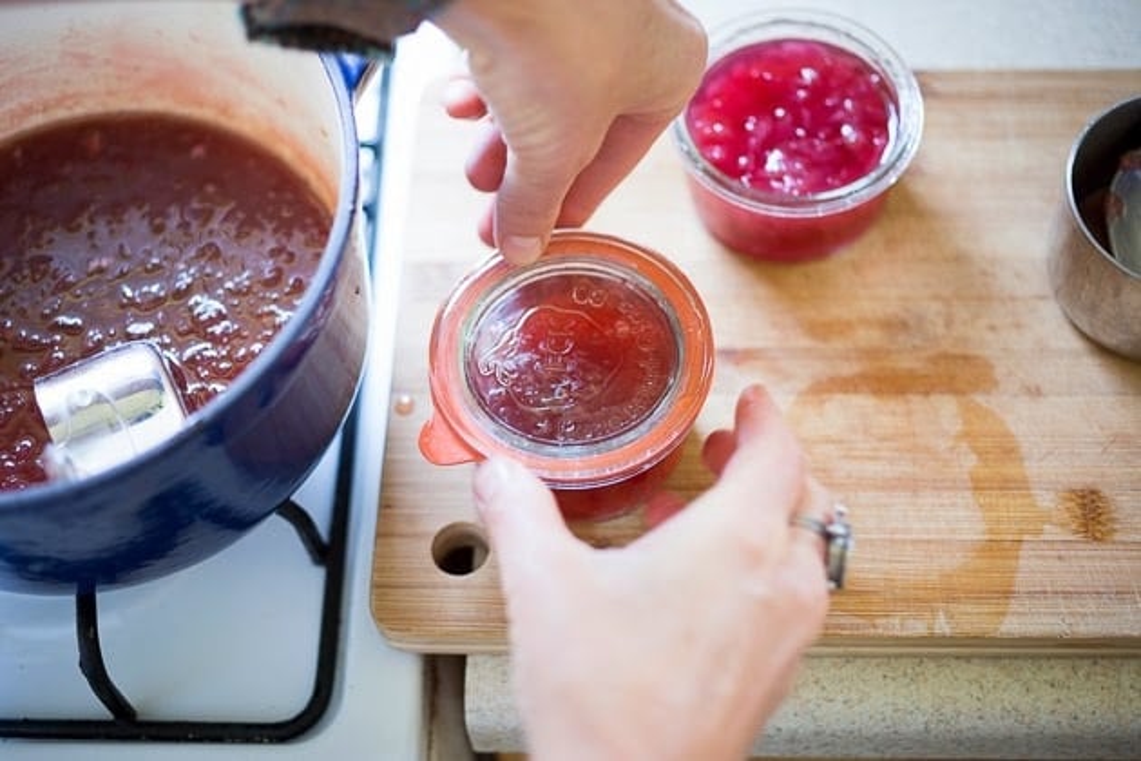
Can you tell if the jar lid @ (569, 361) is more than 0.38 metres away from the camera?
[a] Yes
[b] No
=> [a]
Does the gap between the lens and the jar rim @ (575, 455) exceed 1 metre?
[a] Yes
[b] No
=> [b]
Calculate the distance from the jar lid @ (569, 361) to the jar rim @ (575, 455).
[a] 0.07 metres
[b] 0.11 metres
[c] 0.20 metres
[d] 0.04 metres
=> [d]
